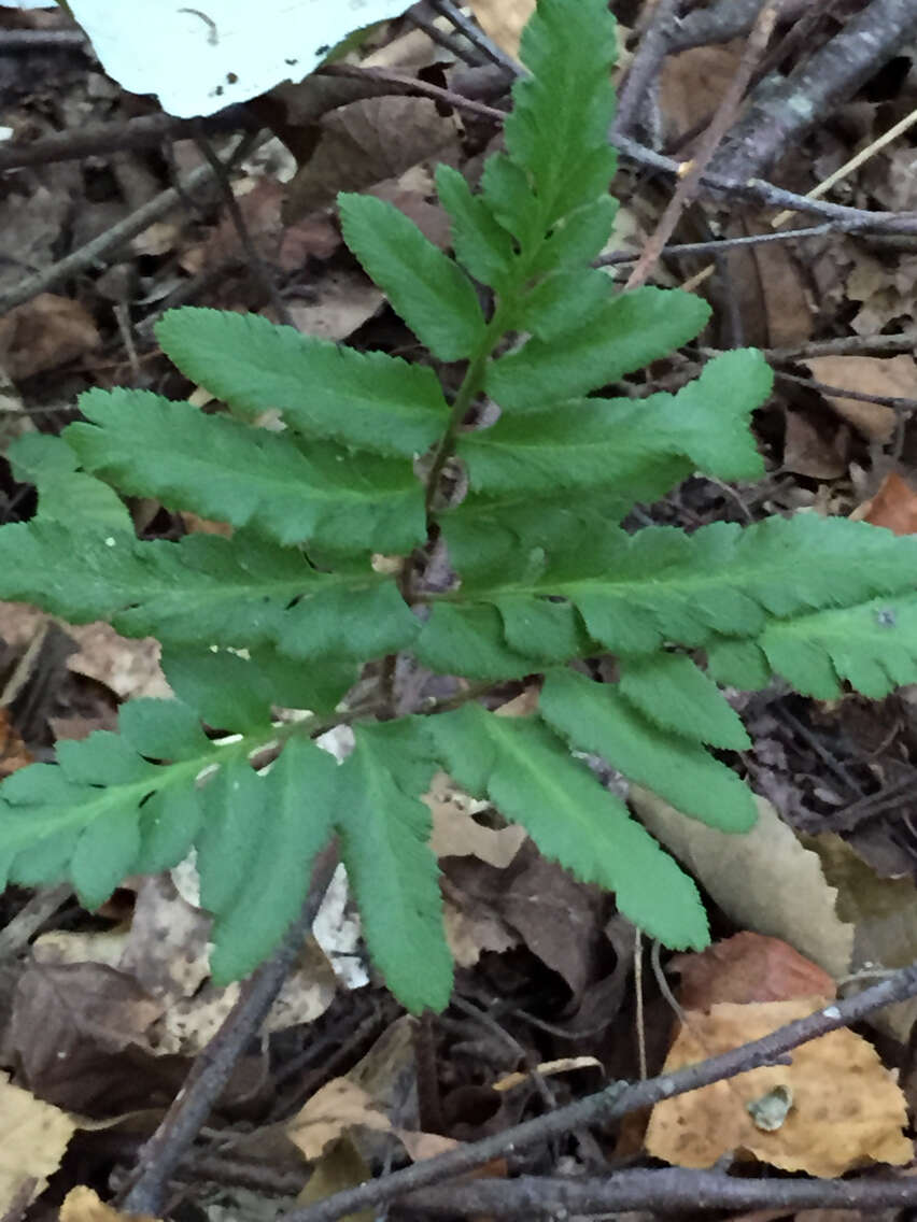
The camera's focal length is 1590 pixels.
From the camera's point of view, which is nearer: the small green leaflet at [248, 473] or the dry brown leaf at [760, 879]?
The small green leaflet
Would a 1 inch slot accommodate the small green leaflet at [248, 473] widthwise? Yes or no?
Yes
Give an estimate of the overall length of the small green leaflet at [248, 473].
4.7 centimeters
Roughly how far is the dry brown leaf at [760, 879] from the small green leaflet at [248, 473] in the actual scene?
12.8 centimeters
